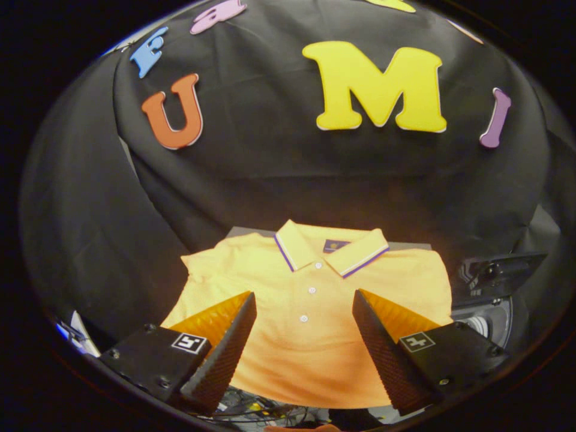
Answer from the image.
Question: What's the depth of the point at (315, 288) in this frame? Tell me briefly.
Answer: Roughly 8.2 in from the viewpoint.

Question: For this image, determine the depth of the point at (452, 117). Tell me briefly.
Answer: Somewhere near 11.6 in.

Question: Work out how far the point at (431, 105) is from the camera's viewpoint. Tell me briefly.
Answer: Close to 11.7 in.

Question: Could you tell me how far apart the point at (194, 225) and the point at (431, 105) really are? Tell me briefly.
Answer: Around 44.2 in.

Question: How far is the point at (347, 202) located from the point at (452, 117)? Tell me briefly.
Answer: Roughly 18.6 in in a straight line.

Question: What is the distance between the camera and the point at (194, 225)? Tell me briefly.
Answer: About 36.9 in from the camera.

